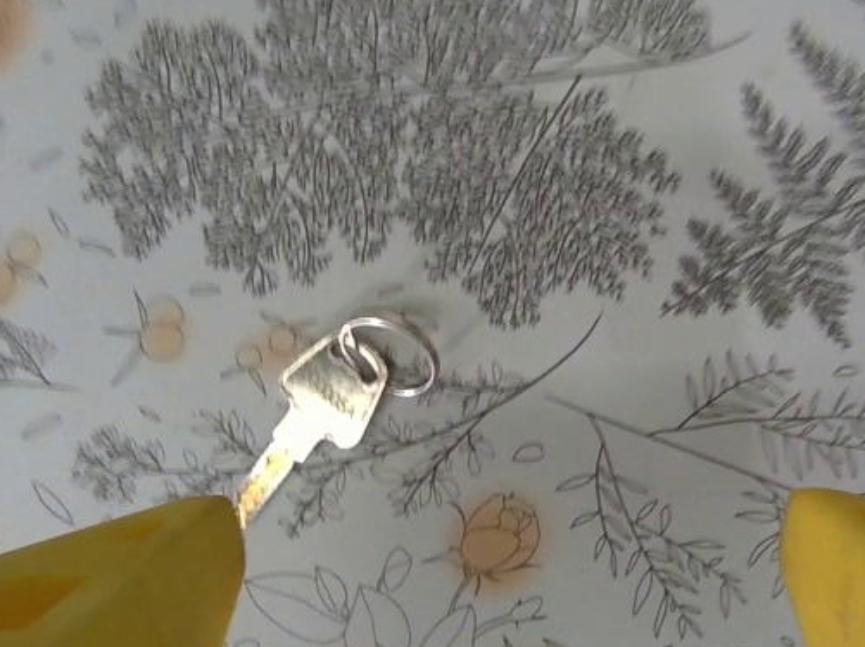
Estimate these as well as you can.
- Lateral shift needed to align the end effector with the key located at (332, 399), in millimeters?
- 41 mm left
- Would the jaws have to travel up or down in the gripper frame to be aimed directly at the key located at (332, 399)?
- down
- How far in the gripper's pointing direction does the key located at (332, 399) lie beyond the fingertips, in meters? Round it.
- 0.06 m
